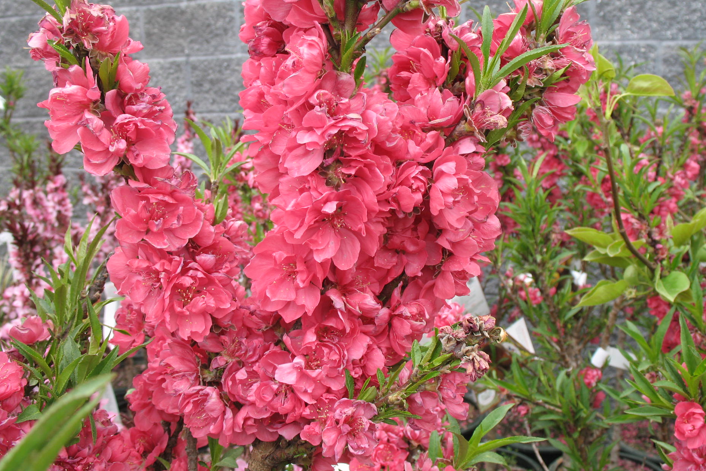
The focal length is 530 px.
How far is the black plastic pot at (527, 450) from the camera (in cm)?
179.8
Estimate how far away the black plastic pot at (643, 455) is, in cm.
175.8
